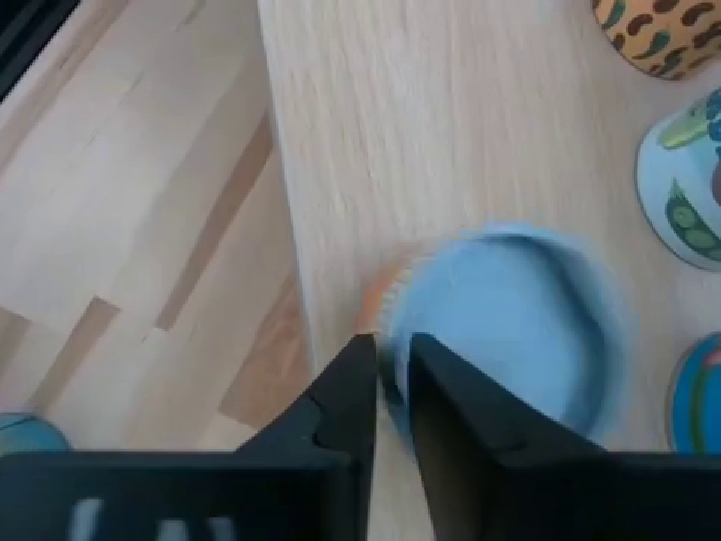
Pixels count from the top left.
Input: Is the orange can seen at (383,307) less than 30 mm from where the fingers end? Yes or no?
Output: yes
